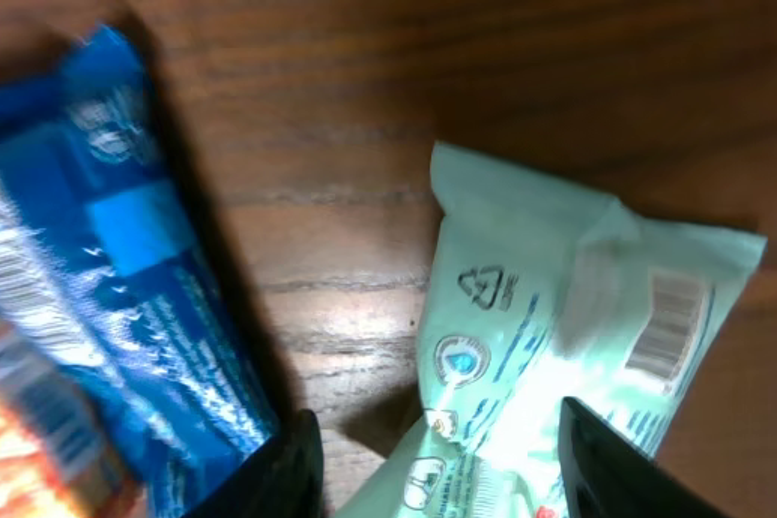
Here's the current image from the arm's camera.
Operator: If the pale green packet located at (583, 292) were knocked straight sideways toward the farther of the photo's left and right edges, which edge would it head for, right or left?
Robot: left
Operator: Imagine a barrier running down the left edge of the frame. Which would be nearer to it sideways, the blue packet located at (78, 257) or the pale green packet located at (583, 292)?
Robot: the blue packet
